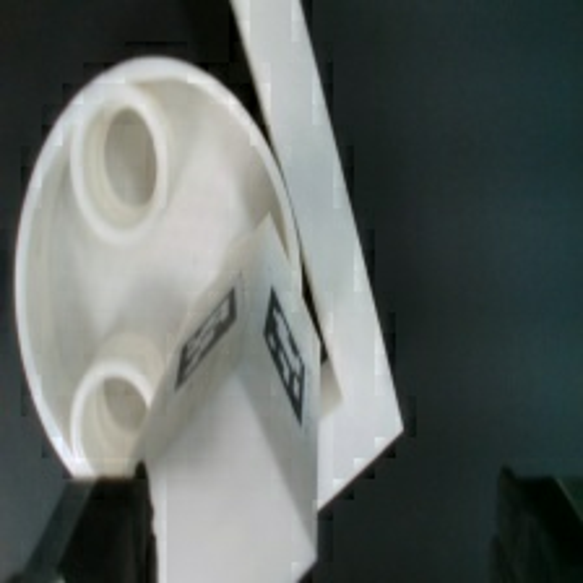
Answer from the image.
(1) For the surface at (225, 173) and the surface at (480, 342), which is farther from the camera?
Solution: the surface at (480, 342)
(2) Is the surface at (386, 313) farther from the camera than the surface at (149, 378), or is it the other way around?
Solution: the surface at (386, 313)
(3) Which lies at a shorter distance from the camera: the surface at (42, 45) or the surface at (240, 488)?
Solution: the surface at (240, 488)
